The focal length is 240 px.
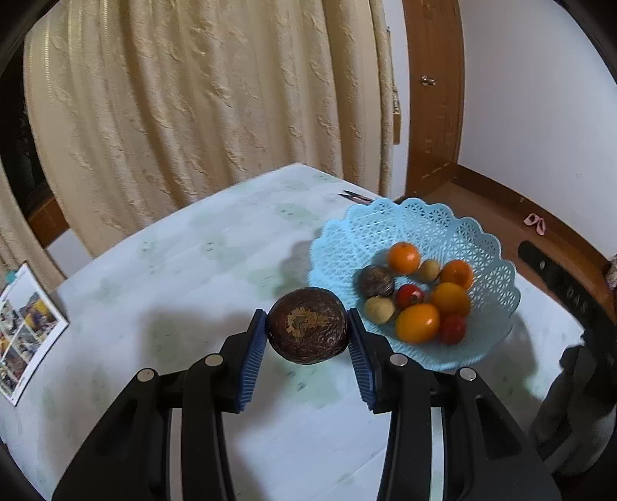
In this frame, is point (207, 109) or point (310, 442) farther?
point (207, 109)

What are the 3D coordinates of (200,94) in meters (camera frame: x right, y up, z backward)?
(-0.282, 0.427, -0.480)

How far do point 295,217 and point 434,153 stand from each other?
67.32 inches

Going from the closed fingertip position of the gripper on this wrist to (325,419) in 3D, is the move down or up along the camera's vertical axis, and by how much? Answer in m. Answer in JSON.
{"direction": "down", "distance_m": 0.100}

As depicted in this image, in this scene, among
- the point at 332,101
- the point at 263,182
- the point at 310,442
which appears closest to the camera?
the point at 310,442

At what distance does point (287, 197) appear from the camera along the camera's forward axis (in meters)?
0.421

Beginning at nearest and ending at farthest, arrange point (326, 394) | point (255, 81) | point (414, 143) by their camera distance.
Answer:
point (326, 394) < point (255, 81) < point (414, 143)

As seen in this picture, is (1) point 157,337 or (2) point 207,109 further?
(2) point 207,109

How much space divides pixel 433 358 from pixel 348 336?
99 mm

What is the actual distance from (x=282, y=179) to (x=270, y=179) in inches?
1.01

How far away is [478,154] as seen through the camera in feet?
5.522

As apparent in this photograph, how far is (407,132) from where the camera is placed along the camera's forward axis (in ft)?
3.960

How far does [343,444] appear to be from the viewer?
140 millimetres

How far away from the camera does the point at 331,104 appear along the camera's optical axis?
0.682m

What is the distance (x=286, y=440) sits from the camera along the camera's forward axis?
0.147 meters

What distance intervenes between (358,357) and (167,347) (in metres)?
0.230

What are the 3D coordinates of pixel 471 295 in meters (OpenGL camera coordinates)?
(0.179, -0.045, -0.209)

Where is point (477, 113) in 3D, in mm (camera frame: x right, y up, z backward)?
(1574, 1291, -1462)

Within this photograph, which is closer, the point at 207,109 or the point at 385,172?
the point at 207,109

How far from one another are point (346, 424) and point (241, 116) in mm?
773

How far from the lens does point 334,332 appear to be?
0.102m

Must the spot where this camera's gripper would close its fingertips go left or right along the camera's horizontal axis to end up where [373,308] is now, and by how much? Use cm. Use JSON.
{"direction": "right", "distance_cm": 6.2}

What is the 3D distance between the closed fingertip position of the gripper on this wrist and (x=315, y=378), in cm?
9.4

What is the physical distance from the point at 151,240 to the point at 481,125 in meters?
2.499

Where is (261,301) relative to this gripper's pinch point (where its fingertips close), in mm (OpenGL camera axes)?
(-50, -18, -128)

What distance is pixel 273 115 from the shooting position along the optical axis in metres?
0.669

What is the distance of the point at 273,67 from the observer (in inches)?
21.56
